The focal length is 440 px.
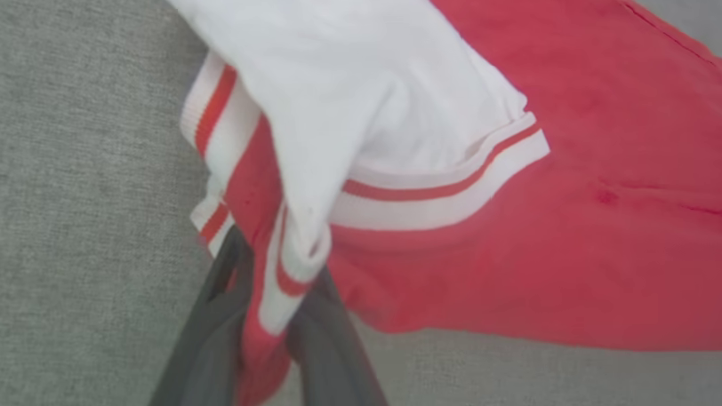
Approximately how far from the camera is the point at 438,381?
0.638 ft

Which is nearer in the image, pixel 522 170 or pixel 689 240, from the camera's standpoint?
pixel 522 170

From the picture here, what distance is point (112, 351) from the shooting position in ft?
0.44

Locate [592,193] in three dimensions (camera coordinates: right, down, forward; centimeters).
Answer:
(11.2, -0.5, 23.2)

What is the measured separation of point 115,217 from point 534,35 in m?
0.24

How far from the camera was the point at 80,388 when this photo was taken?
5.02 inches

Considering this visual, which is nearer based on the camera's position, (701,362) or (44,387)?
(44,387)

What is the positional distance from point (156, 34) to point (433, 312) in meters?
0.16

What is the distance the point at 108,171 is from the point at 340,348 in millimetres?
117

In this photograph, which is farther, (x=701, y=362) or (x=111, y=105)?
(x=701, y=362)

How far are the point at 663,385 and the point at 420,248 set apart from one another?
194 millimetres

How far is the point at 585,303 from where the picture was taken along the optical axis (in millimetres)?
210

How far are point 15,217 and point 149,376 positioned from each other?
0.07m

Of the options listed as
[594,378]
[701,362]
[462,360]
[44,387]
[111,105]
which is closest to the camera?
[44,387]

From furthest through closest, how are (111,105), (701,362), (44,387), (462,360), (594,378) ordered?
(701,362) → (594,378) → (462,360) → (111,105) → (44,387)

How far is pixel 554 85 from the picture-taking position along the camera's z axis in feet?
0.84

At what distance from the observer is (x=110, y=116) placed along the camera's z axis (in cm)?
14.7

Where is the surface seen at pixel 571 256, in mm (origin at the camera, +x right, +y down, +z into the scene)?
(91, 23, 207)

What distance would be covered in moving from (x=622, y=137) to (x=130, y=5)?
264 millimetres

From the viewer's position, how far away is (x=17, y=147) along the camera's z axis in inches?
5.13

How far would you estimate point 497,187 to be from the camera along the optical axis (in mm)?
189

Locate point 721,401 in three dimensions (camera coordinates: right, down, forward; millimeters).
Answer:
(216, 120, 289)

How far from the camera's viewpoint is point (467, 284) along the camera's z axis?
18.5 cm
